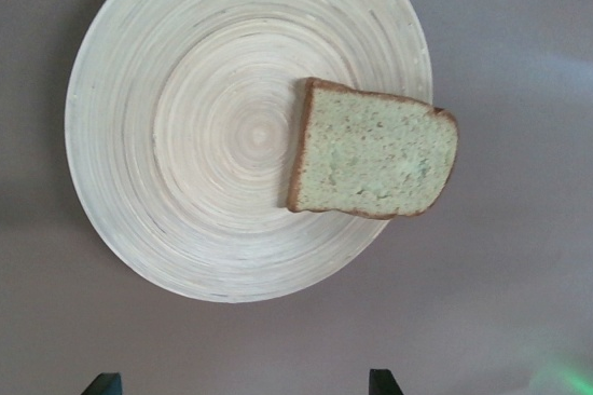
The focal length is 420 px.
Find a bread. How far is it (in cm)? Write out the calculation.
Position in the image: (376, 153)
Opposite edges: (298, 143), (452, 168)
Apparent size = √((452 − 298)² + (168 − 143)²) = 156 px
Real size ≈ 14.2 cm
Distance from the camera = focal length × real size / apparent size = 420 × 14.2 / 156 = 38.2 cm
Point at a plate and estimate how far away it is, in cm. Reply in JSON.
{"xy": [197, 54], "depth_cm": 30.7}
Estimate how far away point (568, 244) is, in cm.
62.8
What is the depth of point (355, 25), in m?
0.333
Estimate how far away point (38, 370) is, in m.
0.380
